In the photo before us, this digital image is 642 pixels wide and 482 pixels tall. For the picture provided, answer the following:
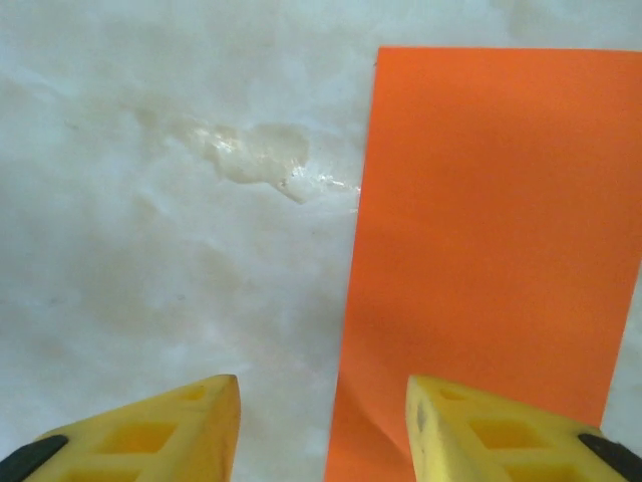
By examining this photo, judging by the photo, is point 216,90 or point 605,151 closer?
point 605,151

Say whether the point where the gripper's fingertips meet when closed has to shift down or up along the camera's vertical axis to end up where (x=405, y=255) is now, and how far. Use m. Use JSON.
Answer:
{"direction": "up", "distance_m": 0.031}

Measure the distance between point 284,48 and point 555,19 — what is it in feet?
0.31

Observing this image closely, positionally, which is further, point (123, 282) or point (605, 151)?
point (123, 282)

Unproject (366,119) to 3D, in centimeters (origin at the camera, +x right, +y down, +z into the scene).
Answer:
(1.7, -4.7, 14.8)

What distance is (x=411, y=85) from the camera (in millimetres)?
143

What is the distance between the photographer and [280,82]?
0.15 m

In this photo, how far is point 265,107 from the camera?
15.4cm

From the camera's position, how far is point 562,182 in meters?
0.14

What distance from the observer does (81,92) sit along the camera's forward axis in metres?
0.17

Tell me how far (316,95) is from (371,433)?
13.9 centimetres

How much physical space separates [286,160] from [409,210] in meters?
0.05

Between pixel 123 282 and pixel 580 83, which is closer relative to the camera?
pixel 580 83

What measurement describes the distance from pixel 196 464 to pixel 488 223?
4.87 inches

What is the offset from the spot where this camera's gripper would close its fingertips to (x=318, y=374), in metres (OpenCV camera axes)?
(-0.002, 0.019, 0.073)

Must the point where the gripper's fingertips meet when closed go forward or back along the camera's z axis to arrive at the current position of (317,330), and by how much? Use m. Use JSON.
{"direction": "forward", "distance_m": 0.070}

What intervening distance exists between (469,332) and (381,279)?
1.56 inches

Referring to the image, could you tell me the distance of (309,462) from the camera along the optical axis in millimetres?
173

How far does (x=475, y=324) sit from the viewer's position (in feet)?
0.50

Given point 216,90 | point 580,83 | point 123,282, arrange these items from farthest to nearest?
point 123,282 > point 216,90 > point 580,83

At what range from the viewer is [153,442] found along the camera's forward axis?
73mm

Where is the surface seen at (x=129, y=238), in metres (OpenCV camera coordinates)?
(-0.085, -0.003, 0.174)

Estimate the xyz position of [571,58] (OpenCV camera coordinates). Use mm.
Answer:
(85, -63, 133)

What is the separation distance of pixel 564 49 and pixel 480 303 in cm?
9.3

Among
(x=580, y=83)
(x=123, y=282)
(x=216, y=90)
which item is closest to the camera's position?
(x=580, y=83)

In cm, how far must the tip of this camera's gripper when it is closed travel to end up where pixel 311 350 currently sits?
7.3

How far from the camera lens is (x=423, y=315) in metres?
0.15
